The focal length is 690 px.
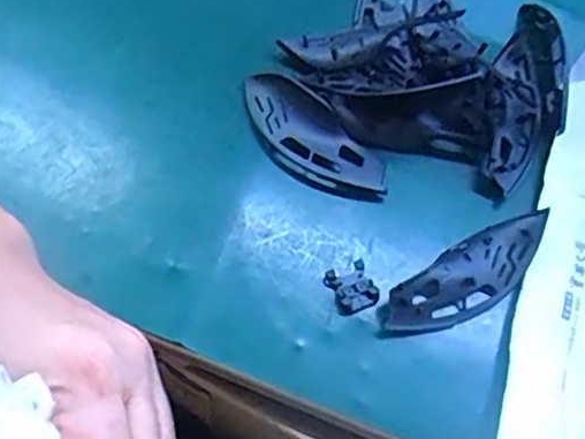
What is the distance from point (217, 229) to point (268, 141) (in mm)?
61

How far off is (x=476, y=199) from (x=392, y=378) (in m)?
0.114

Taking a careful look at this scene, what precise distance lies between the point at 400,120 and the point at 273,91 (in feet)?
0.247

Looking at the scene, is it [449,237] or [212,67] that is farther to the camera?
[212,67]

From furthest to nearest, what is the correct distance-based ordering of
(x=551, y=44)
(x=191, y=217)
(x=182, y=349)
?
(x=551, y=44) > (x=191, y=217) > (x=182, y=349)

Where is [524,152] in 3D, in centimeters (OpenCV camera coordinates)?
(13.4, -3.9, 40.5)

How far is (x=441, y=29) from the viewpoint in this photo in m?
0.425

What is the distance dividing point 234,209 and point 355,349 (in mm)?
98

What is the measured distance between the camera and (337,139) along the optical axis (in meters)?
0.385

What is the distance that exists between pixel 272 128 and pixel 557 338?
188 millimetres

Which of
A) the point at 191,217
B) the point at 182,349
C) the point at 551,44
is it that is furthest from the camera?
the point at 551,44

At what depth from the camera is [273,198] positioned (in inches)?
14.90

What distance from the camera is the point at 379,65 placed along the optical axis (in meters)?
0.418

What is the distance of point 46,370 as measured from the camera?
0.839 feet

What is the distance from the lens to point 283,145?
386 millimetres

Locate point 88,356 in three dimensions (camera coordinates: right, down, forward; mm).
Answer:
(-79, 53, 263)

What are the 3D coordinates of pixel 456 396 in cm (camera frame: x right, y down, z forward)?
(8.1, 8.8, 34.5)

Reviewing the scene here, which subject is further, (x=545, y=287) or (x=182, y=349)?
(x=545, y=287)

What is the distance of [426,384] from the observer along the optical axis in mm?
346

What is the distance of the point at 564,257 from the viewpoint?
15.21 inches

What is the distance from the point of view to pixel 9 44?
1.399ft

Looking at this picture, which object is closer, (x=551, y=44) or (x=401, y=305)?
(x=401, y=305)
